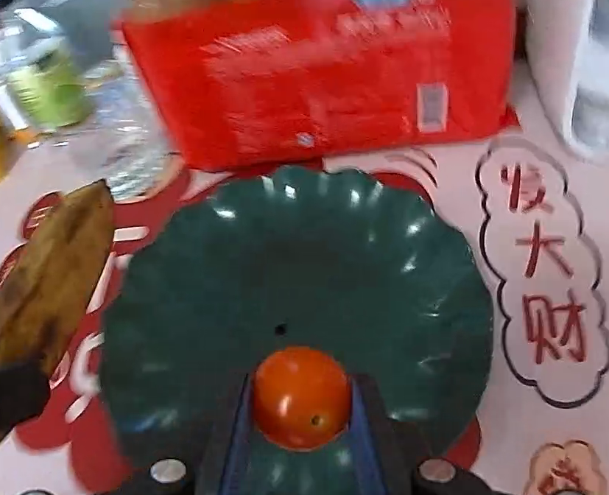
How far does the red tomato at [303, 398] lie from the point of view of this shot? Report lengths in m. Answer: 0.108 metres
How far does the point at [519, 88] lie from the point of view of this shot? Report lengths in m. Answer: 0.385 metres
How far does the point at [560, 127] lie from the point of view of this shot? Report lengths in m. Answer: 0.308 metres
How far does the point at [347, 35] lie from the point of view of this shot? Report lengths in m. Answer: 0.268 metres
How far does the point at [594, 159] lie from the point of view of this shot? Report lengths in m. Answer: 0.316 metres
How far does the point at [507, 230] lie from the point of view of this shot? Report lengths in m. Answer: 0.293 metres
